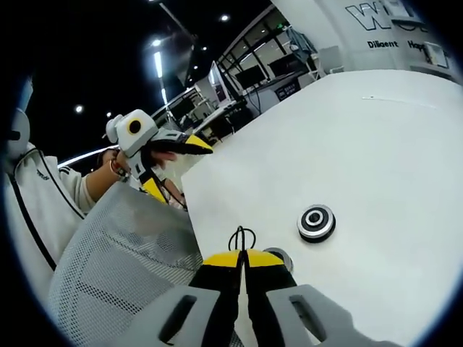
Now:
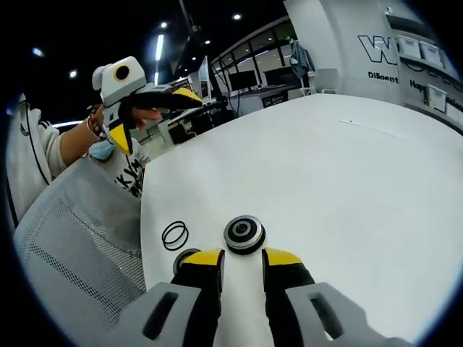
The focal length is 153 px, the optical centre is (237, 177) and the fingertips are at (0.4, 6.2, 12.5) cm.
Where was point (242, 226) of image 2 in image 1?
[315, 215]
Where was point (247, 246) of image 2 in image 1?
[322, 234]
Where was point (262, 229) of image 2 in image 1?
[333, 217]
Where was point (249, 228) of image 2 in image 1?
[322, 217]
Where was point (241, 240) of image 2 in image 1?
[315, 229]
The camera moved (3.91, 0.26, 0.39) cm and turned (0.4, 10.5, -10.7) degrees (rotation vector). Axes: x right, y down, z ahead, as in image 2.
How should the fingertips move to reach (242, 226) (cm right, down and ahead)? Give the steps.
Same point in image 1: (315, 215)
Lens distortion: too large to triangulate
Depth by eye: about 15.6 cm
Right of the camera: about 0.6 cm
Down from the camera: about 5.2 cm
From the fingertips = (right, down, depth) - fingertips = (0.6, 5.2, 15.6) - (0.4, 6.2, 12.5) = (0.2, -1.0, 3.1) cm
If I closed now, would that point be between the fingertips? no
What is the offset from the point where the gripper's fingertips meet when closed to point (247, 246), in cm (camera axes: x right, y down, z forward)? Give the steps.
Same point in image 1: (322, 234)
Lens distortion: too large to triangulate
Depth by eye: about 13.9 cm
Right of the camera: about 1.0 cm
Down from the camera: about 6.7 cm
From the fingertips = (right, down, depth) - fingertips = (1.0, 6.7, 13.9) - (0.4, 6.2, 12.5) = (0.6, 0.5, 1.4) cm
If I closed now, would that point be between the fingertips? maybe
